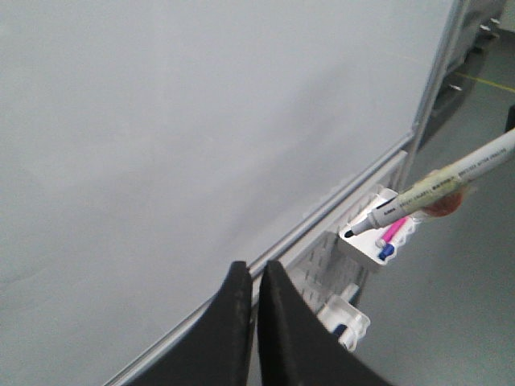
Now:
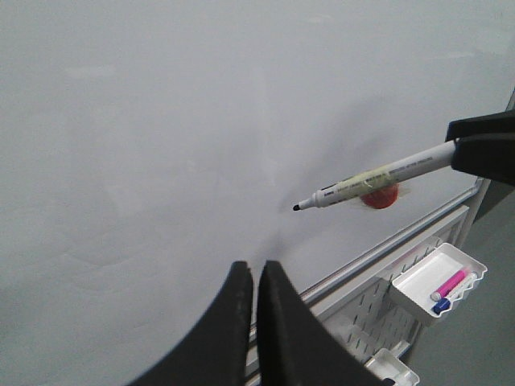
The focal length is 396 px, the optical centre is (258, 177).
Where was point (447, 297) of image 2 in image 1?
[390, 242]
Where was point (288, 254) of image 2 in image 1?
[235, 225]
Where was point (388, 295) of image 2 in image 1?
[336, 247]
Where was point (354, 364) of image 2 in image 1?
on the gripper
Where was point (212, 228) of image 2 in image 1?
[145, 211]
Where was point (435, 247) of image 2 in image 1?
[377, 194]
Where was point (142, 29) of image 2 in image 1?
out of view
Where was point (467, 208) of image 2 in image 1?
[405, 153]
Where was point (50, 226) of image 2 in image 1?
out of view
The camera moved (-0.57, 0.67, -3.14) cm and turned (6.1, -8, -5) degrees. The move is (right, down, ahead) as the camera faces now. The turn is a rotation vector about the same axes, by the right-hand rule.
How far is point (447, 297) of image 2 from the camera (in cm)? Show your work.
Match in image 1: (390, 242)
Lens distortion: small
Without the rotation = (390, 242) rotated by (-6.1, 8, 5) degrees = (451, 306)
Disparity in y = 306 - 297 = 9 px, too small to triangulate
Estimated depth ~ 66.1 cm
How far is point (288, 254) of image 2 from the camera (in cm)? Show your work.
Match in image 1: (235, 225)
Lens distortion: small
Without the rotation = (235, 225) rotated by (-6.1, 8, 5) degrees = (284, 269)
Disparity in y = 269 - 254 = 15 px
Pixels from centre = 269 - 177 = 92 px
Depth = (focal length * move down - pixels from centre * move ahead) / disparity = (396 * 0.67 - 92 * (-3.14)) / 15 = (265.32 - (-288.88)) / 15 = 554.2 / 15 = 36.9 cm
